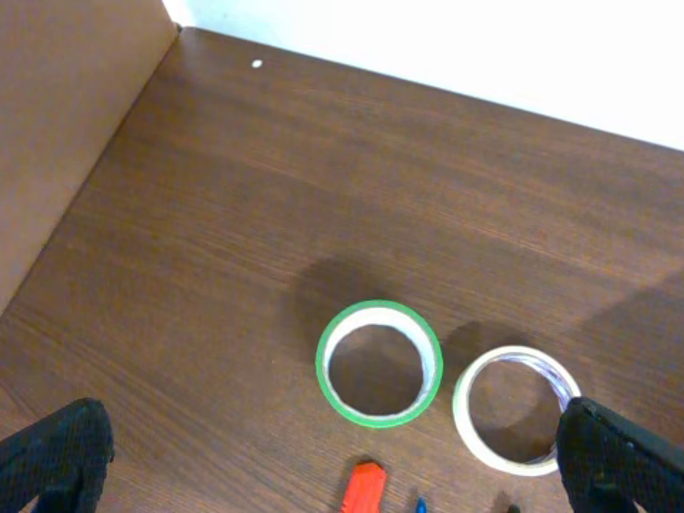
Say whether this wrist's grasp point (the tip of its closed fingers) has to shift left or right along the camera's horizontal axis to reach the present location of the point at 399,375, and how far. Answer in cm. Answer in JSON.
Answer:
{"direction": "right", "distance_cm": 4.8}

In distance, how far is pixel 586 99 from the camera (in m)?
0.429

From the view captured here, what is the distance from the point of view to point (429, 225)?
0.422m

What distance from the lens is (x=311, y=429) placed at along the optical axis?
0.361 meters

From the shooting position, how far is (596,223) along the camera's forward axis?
0.417m

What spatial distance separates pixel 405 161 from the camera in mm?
449

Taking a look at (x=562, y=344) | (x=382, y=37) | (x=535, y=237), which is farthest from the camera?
(x=382, y=37)

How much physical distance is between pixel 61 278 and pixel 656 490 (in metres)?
0.462

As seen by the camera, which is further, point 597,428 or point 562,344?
point 562,344

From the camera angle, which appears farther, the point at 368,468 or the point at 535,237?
the point at 535,237

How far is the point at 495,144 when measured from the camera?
0.452 metres

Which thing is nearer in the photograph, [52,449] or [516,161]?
[52,449]

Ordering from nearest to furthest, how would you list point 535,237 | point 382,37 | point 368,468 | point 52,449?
1. point 52,449
2. point 368,468
3. point 535,237
4. point 382,37

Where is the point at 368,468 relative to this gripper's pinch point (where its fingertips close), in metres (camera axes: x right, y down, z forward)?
(0.021, 0.124, 0.248)

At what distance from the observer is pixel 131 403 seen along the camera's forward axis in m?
0.373

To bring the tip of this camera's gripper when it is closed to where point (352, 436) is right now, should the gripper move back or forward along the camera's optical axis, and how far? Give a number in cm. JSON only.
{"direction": "forward", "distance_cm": 26.3}

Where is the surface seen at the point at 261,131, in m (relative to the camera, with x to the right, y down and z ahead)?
(-0.082, -0.126, 0.468)

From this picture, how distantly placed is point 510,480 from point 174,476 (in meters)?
0.254

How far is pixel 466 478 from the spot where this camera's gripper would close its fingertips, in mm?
297

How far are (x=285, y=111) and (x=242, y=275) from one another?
18.1 centimetres

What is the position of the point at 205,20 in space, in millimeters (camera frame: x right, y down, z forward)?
(-152, -263, 513)

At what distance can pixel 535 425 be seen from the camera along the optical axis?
35.6cm

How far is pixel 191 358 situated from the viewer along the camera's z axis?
38.5 centimetres

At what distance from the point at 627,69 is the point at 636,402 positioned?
10.76 inches

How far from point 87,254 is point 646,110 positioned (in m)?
0.527

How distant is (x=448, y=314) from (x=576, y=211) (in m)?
0.157

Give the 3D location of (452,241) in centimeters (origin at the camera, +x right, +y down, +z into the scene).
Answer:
(9.9, -1.3, 41.5)
